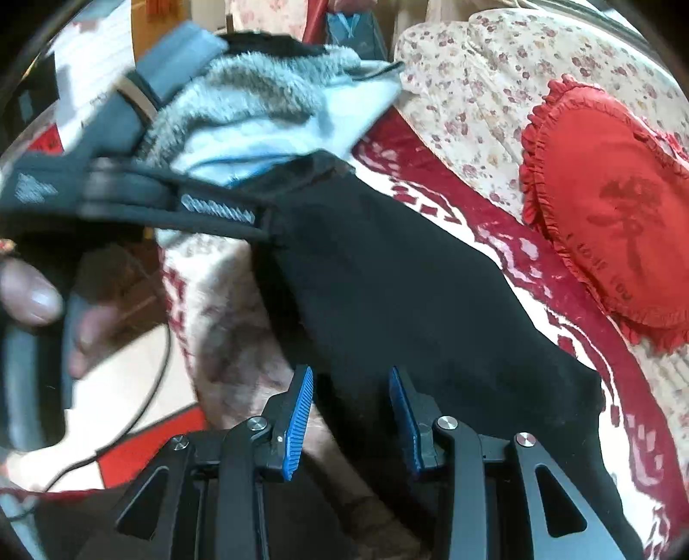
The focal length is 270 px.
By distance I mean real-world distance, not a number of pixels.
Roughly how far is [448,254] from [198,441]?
6.68 inches

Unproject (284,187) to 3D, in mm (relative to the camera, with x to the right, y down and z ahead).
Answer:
(-71, -135, 277)

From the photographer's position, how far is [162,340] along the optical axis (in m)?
0.662

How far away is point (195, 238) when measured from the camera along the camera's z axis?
0.263 m

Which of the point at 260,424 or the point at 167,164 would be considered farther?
the point at 167,164

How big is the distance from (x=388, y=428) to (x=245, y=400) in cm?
10.4

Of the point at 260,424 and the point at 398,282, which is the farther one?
the point at 398,282

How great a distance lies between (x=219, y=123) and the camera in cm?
25.5

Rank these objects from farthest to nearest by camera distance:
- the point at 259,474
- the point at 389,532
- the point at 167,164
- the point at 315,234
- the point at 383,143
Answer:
the point at 383,143 → the point at 167,164 → the point at 315,234 → the point at 389,532 → the point at 259,474

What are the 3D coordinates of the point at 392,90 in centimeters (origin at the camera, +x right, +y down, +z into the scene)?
(8.7, -40.6, 37.3)

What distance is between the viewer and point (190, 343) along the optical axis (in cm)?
21.7

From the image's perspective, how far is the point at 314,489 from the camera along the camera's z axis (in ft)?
0.415

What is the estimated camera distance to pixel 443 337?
0.445 feet

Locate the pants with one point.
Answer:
(409,293)

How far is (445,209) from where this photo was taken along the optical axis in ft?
0.902

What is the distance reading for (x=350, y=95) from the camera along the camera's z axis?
0.335 metres

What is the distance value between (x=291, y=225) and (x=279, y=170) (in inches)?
6.58

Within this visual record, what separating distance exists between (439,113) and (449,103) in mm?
39
